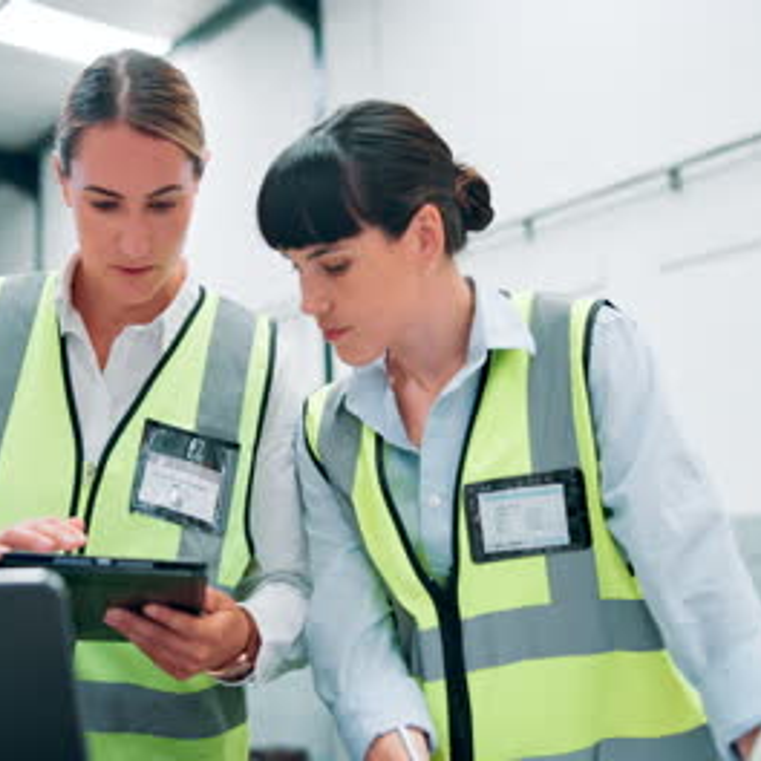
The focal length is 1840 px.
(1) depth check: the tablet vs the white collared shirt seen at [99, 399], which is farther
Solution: white collared shirt
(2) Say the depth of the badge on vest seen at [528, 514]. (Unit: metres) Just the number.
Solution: 1.71
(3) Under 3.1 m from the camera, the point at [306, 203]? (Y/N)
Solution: Y.
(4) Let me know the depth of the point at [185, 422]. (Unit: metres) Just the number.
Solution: 1.83
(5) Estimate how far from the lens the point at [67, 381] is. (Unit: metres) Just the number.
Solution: 1.85
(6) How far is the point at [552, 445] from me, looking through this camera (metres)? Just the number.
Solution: 1.72
